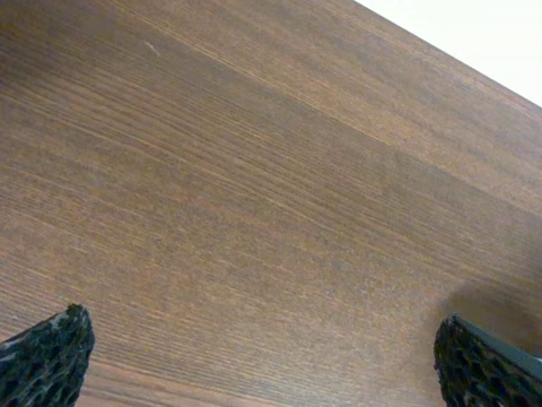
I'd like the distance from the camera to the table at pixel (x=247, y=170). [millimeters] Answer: I'd estimate 301mm.
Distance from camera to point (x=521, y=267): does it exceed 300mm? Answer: yes
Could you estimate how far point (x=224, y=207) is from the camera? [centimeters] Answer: That's 28.7cm.
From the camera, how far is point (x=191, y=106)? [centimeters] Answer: That's 29.9cm.
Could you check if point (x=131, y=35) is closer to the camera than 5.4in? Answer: no
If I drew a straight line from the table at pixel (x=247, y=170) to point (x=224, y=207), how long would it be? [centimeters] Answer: It comes to 3.8cm.
